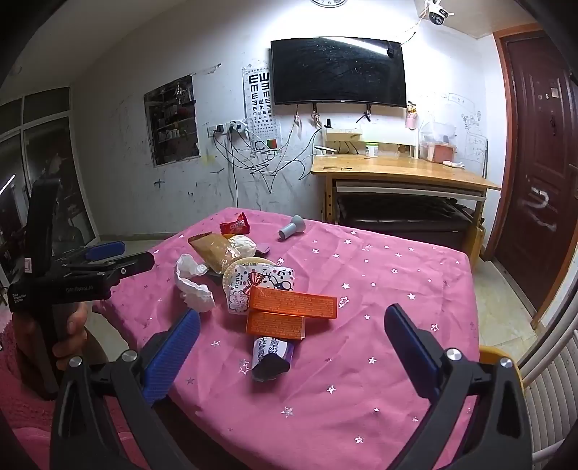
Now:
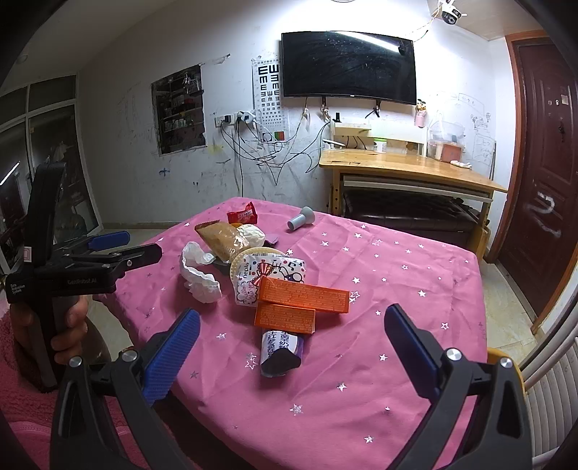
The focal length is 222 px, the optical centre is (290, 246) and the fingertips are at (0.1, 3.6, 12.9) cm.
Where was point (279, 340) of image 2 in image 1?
[269, 345]
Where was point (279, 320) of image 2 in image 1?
[269, 327]
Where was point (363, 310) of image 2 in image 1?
[352, 315]
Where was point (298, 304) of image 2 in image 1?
[287, 311]
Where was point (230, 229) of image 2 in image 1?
[221, 240]
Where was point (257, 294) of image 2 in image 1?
[248, 303]
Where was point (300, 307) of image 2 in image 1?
[289, 314]
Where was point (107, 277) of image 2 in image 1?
[103, 284]
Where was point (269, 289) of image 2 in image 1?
[259, 298]
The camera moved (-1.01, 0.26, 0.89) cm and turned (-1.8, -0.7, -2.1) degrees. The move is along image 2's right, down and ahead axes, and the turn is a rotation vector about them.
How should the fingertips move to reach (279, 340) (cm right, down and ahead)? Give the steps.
In image 1: (269, 345)
Lens distortion: too large to triangulate
Depth ≈ 17.0 cm
Right of the camera ≈ -0.9 cm
Down from the camera ≈ 7.6 cm
Offset = (right, down, depth) − fingertips = (-0.9, 7.6, 17.0) − (0.1, 3.6, 12.9) = (-1.0, 4.0, 4.1) cm
Is that point where the fingertips would close? no
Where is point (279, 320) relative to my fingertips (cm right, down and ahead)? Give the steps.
In image 1: (269, 327)
Lens distortion: small
Without the rotation = (269, 327) rotated by (1.8, 0.7, 2.1) degrees = (269, 318)
Parallax in x = 269 − 279 = -10 px
Pixels from centre = 269 − 290 = -21 px
Depth = (focal length × move right − pixels from centre × move ahead) / parallax = (222 × (-1.01) − (-21) × 0.89) / (-10) = (-224.22 − (-18.69)) / (-10) = -205.53 / (-10) = 20.6 cm
Right of the camera ≈ -1.1 cm
Down from the camera ≈ 7.1 cm
Offset = (right, down, depth) − fingertips = (-1.1, 7.1, 20.6) − (0.1, 3.6, 12.9) = (-1.2, 3.5, 7.7) cm
Is that point where the fingertips would close? no
